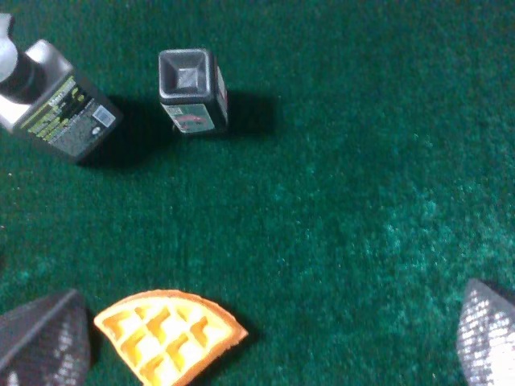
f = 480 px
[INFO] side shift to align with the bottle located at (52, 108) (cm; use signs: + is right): -14.8
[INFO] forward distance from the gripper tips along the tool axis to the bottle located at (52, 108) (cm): 24.7
